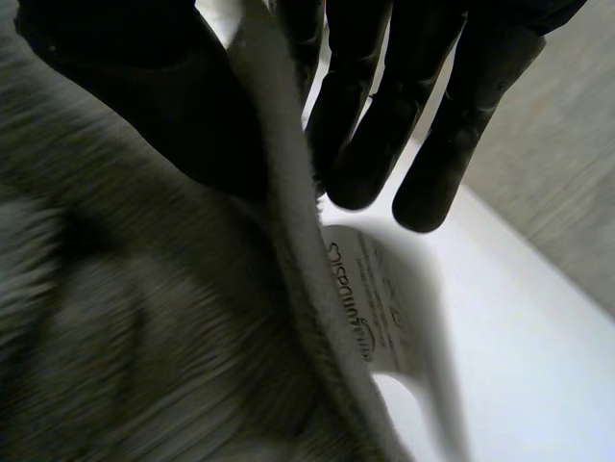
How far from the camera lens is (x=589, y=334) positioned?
0.380 metres

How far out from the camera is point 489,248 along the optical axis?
0.423m

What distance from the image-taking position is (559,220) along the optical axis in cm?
49.6

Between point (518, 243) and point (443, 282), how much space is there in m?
0.267

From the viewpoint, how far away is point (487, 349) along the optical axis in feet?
0.851

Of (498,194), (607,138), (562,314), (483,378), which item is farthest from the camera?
(498,194)

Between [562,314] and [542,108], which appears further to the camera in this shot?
[542,108]

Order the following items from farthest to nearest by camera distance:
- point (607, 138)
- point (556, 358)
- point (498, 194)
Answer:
point (498, 194), point (607, 138), point (556, 358)

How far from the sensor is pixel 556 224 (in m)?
0.499

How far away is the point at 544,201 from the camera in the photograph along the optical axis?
509mm

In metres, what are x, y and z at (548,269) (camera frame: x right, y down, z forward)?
(0.311, 0.052, 0.479)

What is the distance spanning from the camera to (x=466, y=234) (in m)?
0.421

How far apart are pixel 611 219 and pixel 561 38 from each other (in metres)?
0.245

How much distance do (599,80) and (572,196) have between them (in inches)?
5.72

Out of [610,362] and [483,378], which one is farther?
[610,362]

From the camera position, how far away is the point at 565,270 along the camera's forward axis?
49.2cm

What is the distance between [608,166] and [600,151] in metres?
0.022

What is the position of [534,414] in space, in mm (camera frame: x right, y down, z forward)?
(142, 115, 231)

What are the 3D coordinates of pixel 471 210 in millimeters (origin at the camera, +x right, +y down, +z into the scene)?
(223, -23, 505)

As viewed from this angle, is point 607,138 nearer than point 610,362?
No

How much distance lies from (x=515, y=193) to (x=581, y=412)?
34.4 centimetres

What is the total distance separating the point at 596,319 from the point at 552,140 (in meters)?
0.233

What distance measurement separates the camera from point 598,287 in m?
0.467
